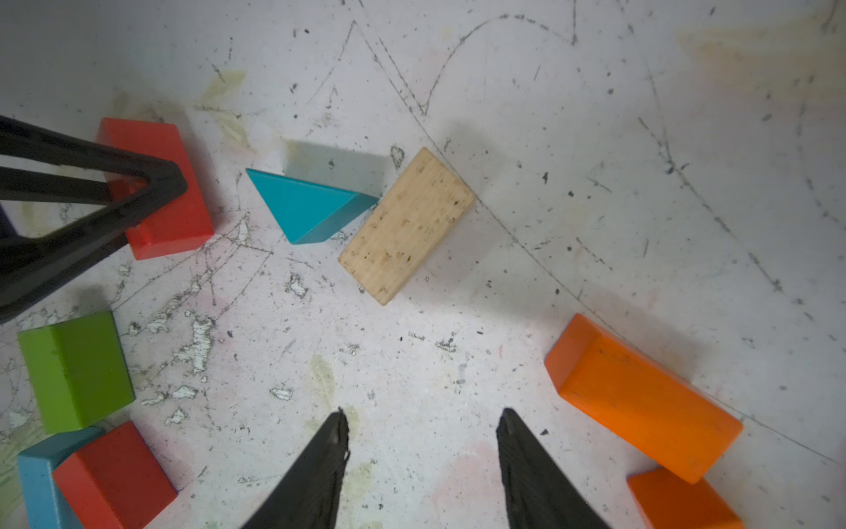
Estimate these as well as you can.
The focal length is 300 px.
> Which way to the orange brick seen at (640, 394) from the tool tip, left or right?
Looks like right.
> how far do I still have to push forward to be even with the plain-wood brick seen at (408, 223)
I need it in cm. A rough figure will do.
6 cm more.
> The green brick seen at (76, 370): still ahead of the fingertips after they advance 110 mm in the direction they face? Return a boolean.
false
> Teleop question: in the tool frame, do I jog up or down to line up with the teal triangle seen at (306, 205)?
Move the gripper up.
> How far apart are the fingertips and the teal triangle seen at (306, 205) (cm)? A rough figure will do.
About 10 cm.
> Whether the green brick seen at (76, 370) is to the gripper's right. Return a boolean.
false
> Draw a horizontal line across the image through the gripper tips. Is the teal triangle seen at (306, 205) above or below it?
The teal triangle seen at (306, 205) appears above the gripper tips in the image.
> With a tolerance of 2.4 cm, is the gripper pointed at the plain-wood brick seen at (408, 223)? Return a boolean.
false
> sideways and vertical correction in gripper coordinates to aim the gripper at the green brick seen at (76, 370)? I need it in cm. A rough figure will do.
Go 21 cm to the left and 5 cm down.
